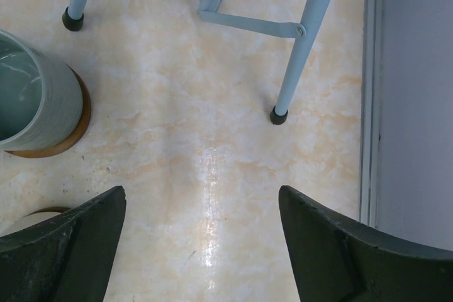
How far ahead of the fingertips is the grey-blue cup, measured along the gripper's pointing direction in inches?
5.5 in
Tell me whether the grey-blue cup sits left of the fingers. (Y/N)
Y
